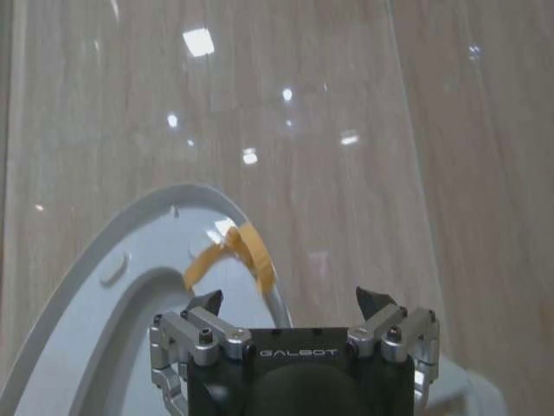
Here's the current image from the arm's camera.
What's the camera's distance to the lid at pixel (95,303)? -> roughly 374 mm
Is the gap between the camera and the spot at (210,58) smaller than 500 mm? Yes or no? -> no
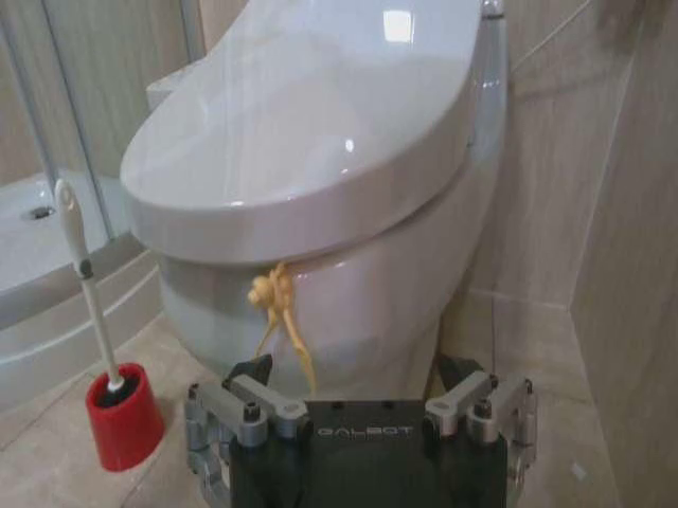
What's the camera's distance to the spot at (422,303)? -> roughly 330 mm
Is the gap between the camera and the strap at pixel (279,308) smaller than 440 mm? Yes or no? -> yes
